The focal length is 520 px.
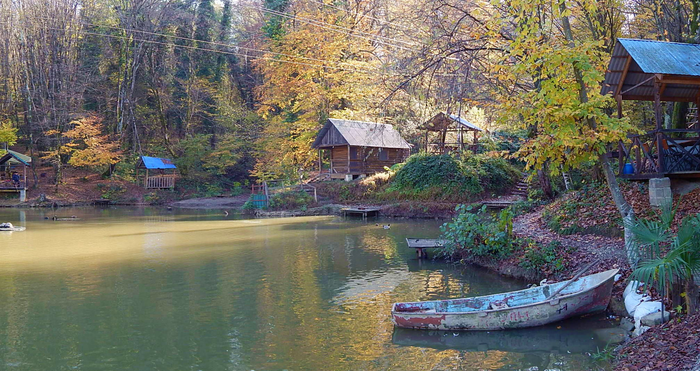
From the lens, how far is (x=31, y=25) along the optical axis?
43.6 meters

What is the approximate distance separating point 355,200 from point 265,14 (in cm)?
2345

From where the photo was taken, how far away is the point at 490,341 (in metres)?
9.01

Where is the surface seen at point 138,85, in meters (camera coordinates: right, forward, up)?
(-19.47, 47.69, 9.16)

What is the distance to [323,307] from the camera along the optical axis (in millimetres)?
11445

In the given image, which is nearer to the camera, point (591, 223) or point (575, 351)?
point (575, 351)

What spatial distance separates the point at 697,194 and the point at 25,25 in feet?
161

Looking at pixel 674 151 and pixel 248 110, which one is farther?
pixel 248 110

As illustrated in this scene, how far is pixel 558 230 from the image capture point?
15.2 m

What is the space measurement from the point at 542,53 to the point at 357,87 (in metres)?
28.6

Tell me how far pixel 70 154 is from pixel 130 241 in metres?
28.0

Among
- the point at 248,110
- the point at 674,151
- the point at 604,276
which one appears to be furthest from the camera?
the point at 248,110

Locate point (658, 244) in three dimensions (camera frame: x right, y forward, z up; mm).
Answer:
(4774, 8023, -908)

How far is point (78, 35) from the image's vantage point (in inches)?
1829

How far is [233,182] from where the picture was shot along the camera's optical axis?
47.5 meters

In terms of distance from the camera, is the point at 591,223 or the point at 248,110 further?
the point at 248,110

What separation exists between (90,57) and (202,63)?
32.2ft

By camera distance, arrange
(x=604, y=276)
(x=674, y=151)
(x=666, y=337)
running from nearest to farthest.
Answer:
(x=666, y=337) → (x=604, y=276) → (x=674, y=151)

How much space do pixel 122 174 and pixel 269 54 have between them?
16764mm

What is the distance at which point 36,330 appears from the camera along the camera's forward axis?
32.6ft

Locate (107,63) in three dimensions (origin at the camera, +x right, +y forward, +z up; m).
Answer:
(-22.60, 48.38, 11.40)

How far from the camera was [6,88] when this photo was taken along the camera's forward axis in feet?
150

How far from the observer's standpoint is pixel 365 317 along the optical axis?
10.6m
